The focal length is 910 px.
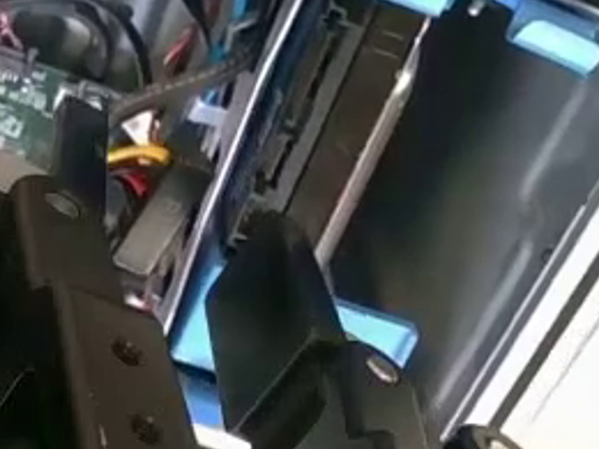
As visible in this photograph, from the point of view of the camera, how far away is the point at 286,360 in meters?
0.131

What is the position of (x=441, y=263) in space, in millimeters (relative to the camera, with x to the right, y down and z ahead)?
(36, 10, 248)

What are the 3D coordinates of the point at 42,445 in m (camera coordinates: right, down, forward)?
(-0.023, 0.020, 0.080)

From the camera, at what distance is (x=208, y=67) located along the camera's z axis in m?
0.204

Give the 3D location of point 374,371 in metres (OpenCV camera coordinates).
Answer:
(0.009, 0.019, 0.121)

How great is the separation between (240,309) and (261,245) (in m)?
0.012

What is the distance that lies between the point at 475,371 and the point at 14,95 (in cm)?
19.1

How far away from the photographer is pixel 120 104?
198mm

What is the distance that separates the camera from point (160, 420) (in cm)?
8.3

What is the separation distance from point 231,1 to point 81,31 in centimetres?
11.1

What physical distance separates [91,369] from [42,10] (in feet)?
0.792

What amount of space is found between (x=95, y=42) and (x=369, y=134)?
0.153 m

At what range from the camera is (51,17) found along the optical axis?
31.0cm

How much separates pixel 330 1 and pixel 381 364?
8.5cm

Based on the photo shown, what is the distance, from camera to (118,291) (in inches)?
3.96

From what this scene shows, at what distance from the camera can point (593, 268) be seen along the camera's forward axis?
0.633 ft

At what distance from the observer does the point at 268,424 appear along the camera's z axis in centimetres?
12.9

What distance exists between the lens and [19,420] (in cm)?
8.6
